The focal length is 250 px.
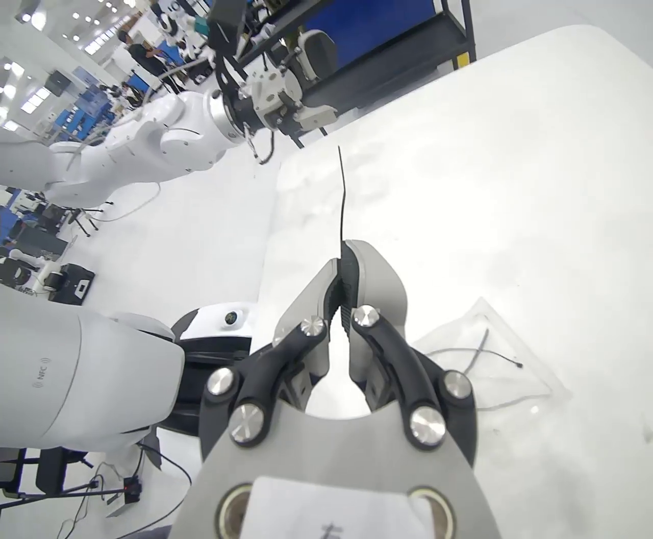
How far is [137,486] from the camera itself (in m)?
1.234

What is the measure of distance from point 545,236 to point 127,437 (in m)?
0.678

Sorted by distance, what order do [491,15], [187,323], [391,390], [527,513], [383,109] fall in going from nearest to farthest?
[391,390] < [527,513] < [383,109] < [187,323] < [491,15]

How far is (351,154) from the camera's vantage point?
1.436 ft

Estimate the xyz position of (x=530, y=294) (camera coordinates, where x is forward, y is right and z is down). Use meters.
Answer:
(0.222, 0.183, 0.033)

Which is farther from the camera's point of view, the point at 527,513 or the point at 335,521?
the point at 527,513

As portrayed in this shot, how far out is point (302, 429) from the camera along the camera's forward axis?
57mm

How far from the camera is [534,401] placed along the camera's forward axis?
190 mm

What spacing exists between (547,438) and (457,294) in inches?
5.26

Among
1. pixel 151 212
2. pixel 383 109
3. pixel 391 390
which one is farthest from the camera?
pixel 151 212

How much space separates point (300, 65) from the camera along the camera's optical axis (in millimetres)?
316

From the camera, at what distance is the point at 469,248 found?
0.267 m

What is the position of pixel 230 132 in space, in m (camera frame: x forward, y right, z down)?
(0.323, -0.137, -0.171)

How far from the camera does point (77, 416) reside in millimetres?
303

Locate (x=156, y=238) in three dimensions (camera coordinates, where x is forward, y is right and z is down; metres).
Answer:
(2.235, -1.664, -0.194)

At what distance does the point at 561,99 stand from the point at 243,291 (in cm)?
144.0

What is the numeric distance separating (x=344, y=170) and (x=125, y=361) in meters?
0.487

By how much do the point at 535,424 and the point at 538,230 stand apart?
0.574 feet

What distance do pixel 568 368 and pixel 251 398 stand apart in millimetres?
251

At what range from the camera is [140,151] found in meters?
0.324

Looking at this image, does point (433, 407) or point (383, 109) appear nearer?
point (433, 407)

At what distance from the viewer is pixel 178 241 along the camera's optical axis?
6.646 feet

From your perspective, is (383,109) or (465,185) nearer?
(465,185)
